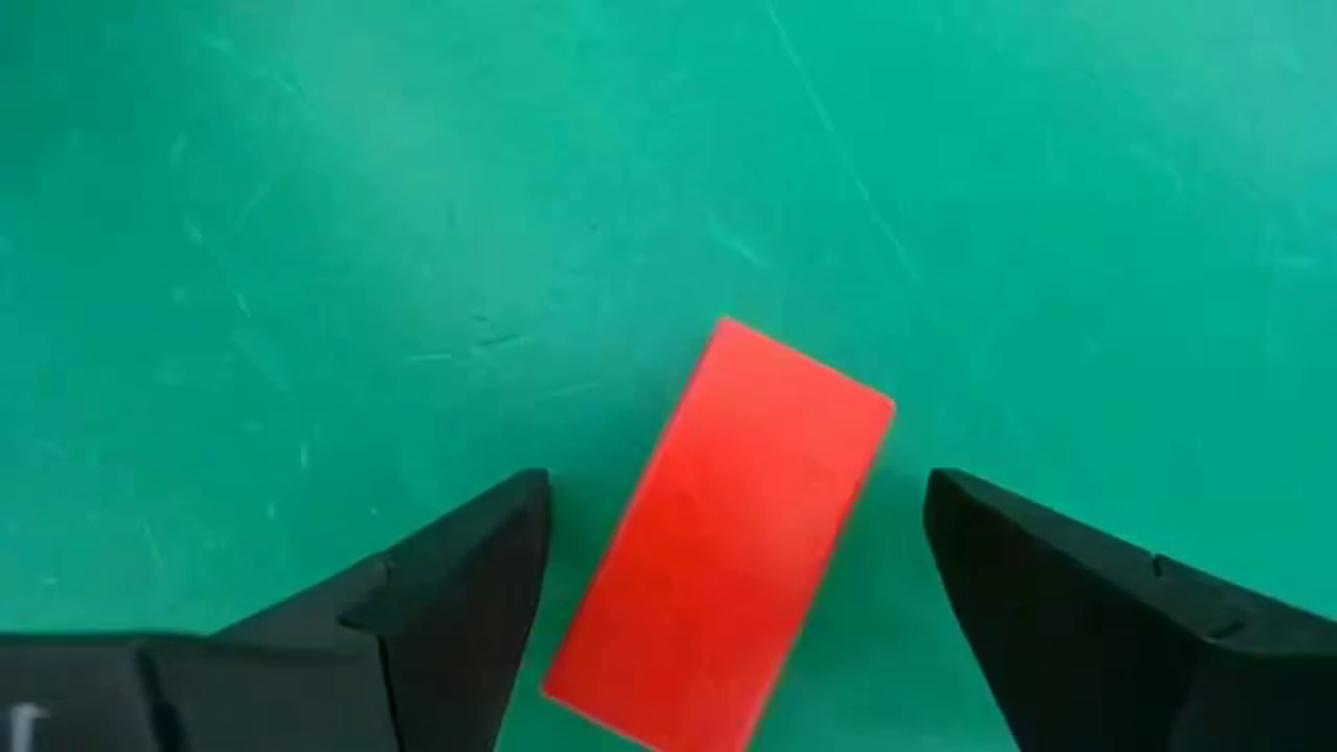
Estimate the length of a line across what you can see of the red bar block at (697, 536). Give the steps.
Physical span ≈ 2.8 cm
Edges: (629, 504), (814, 592)
Span in pixels = √((814 − 629)² + (592 − 504)²) = 205 px
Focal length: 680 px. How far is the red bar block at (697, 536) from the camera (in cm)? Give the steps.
Distance from the camera = focal length × physical span ÷ span in pixels = 680 × 2.8 ÷ 205 = 9.3 cm
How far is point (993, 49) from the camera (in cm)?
11.3
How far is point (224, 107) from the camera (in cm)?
10.6
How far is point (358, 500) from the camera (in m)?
0.098
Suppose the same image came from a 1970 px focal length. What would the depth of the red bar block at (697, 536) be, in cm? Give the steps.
Distance from the camera = focal length × physical span ÷ span in pixels = 1970 × 2.8 ÷ 205 = 26.9 cm
